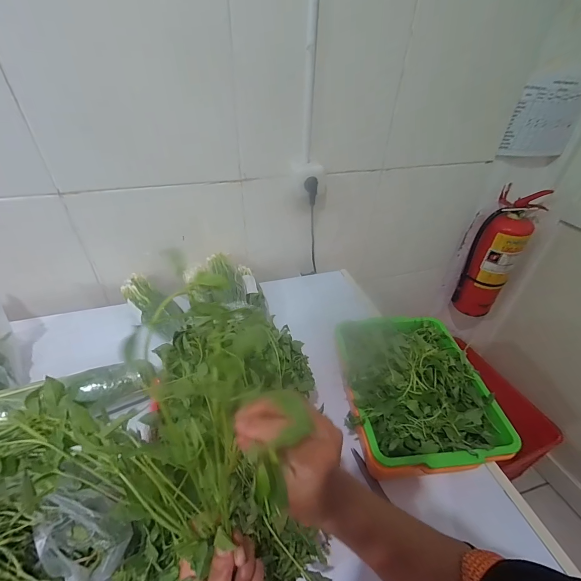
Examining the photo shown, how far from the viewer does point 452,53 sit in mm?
838

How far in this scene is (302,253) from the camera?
0.96m

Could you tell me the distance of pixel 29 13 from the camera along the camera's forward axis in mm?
554

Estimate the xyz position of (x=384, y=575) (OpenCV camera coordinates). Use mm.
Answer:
(91, 275, 292)

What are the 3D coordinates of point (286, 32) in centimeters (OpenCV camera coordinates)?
(-0.7, -51.2, 65.4)

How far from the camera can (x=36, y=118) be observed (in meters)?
0.63

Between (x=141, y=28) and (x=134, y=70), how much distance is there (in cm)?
6.9

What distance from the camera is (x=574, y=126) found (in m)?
1.06

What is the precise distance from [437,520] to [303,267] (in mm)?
709

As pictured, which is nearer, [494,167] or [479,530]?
[479,530]

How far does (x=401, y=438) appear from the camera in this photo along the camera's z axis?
47.2 cm

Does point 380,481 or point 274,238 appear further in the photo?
point 274,238

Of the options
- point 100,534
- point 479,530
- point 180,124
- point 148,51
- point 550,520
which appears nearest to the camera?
point 100,534

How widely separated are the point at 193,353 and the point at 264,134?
529 mm

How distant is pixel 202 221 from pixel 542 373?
5.200ft

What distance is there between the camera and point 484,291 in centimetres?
118.6

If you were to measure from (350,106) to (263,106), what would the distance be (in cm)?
21.3

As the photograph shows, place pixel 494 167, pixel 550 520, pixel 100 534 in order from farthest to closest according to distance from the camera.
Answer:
pixel 550 520 > pixel 494 167 > pixel 100 534

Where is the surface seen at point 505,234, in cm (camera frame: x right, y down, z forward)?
(72.7, -18.9, 106.3)

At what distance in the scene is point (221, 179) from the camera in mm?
805

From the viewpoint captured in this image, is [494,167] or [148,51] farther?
[494,167]

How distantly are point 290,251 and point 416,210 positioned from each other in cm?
46.1

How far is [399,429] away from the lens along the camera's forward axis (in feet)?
1.58
